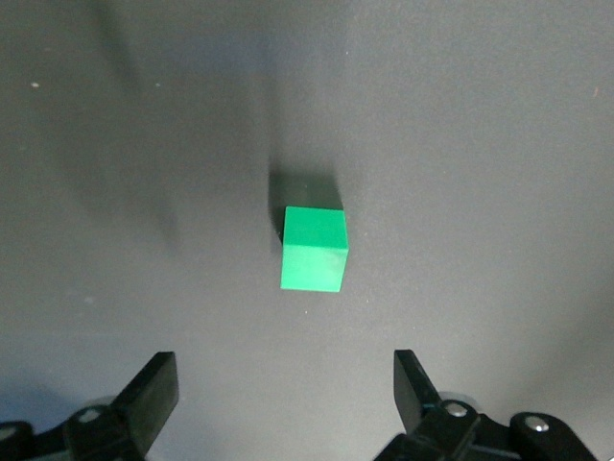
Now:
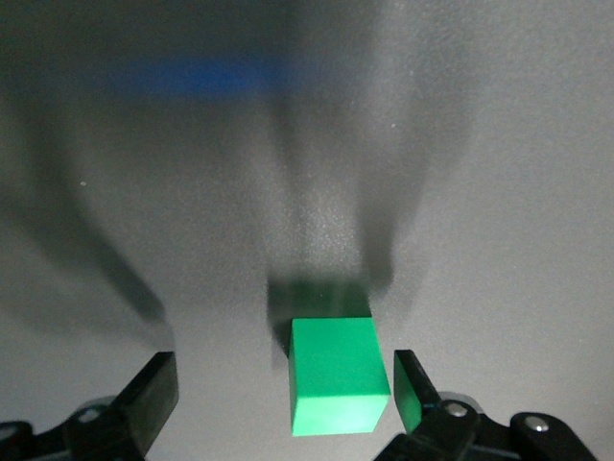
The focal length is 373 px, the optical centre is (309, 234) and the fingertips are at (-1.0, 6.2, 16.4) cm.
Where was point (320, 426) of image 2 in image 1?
[301, 277]
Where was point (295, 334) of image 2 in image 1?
[286, 214]
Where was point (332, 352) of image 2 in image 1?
[311, 225]
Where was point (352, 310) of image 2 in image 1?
[329, 202]
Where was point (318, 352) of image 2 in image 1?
[303, 225]
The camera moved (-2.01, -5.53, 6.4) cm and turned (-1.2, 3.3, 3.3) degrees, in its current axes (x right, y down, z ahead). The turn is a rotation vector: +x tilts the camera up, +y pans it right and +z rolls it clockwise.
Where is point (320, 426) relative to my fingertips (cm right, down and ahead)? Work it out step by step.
Same point in image 1: (301, 277)
Lens distortion: small
Corrected for the turn = (301, 277) rotated by (1.2, -3.3, -3.3) degrees = (282, 270)
Disparity in y = 270 - 426 = -156 px
Pixels from centre = 270 - 234 = 36 px
Depth = (focal length * move down - pixels from centre * move ahead) / disparity = (373 * (-5.53) - 36 * 6.4) / (-156) = (-2062.69 - 230.4) / (-156) = -2293.09 / (-156) = 14.7 cm
Right of the camera = (x - centre x) * depth / focal length = (320 - 309) * 14.7 / 373 = 0.4 cm
Down from the camera = (y - centre y) * depth / focal length = (426 - 234) * 14.7 / 373 = 7.6 cm
From the fingertips = (right, down, depth) - fingertips = (0.4, 7.6, 14.7) - (-1.0, 6.2, 16.4) = (1.4, 1.4, -1.7) cm
If I closed now, would that point be between the fingertips? maybe
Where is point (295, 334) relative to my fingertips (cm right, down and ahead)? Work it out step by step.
Same point in image 1: (286, 214)
Lens distortion: small
Corrected for the turn = (286, 214) rotated by (1.2, -3.3, -3.3) degrees = (263, 208)
Disparity in y = 208 - 334 = -126 px
Pixels from centre = 208 - 234 = -26 px
Depth = (focal length * move down - pixels from centre * move ahead) / disparity = (373 * (-5.53) - (-26) * 6.4) / (-126) = (-2062.69 - (-166.4)) / (-126) = -1896.29 / (-126) = 15.0 cm
Right of the camera = (x - centre x) * depth / focal length = (295 - 309) * 15.0 / 373 = -0.6 cm
Down from the camera = (y - centre y) * depth / focal length = (334 - 234) * 15.0 / 373 = 4.0 cm
From the fingertips = (right, down, depth) - fingertips = (-0.6, 4.0, 15.0) - (-1.0, 6.2, 16.4) = (0.4, -2.2, -1.4) cm
If I closed now, would that point be between the fingertips? no
